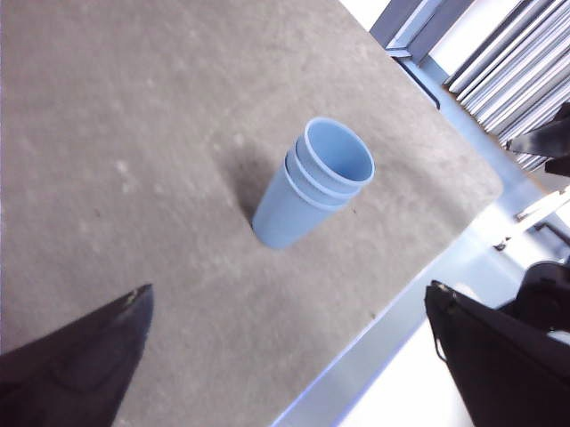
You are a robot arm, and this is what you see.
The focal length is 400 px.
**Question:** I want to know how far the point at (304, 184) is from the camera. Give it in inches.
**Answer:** About 15.2 in.

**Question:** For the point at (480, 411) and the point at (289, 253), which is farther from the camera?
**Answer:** The point at (289, 253).

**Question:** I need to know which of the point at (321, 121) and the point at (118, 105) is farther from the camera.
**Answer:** The point at (118, 105).

